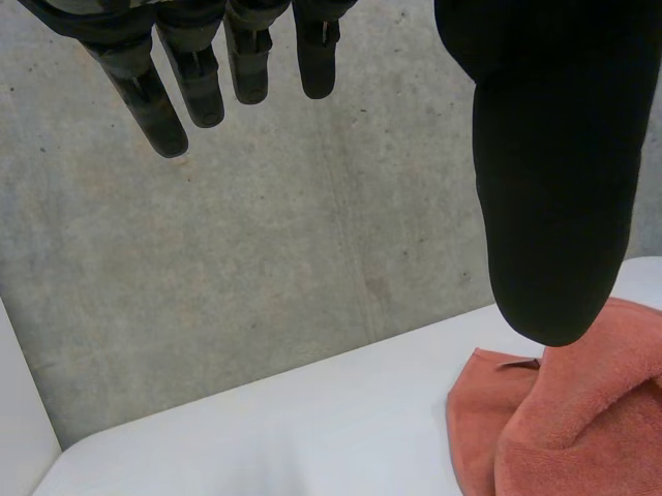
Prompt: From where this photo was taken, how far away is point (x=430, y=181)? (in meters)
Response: 0.77 meters

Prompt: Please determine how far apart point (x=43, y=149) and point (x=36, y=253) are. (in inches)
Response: 6 inches

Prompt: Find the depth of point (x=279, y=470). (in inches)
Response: 21 inches

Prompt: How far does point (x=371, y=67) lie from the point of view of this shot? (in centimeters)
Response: 72 centimeters

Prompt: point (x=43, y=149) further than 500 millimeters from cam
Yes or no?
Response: yes

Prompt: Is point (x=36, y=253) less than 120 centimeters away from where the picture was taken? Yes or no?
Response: yes

